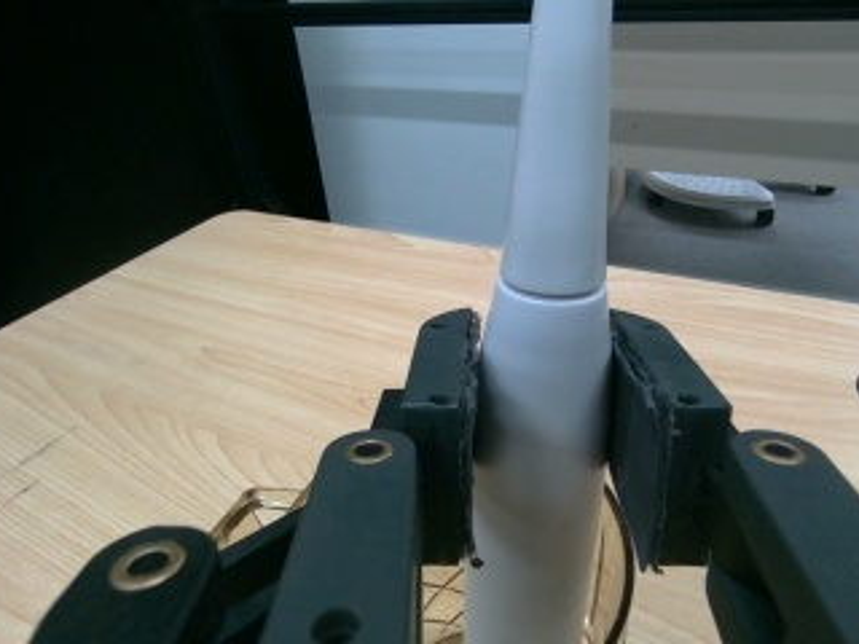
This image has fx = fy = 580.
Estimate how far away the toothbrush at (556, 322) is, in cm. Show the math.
Real size ≈ 1.8 cm
Opposite edges: (489, 318), (607, 326)
Apparent size = √((607 - 489)² + (326 - 318)²) = 118 px
Distance = focal length × real size / apparent size = 580 × 1.8 / 118 = 8.8 cm
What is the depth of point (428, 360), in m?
0.09
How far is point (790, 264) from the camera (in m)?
1.47
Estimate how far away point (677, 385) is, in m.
0.08
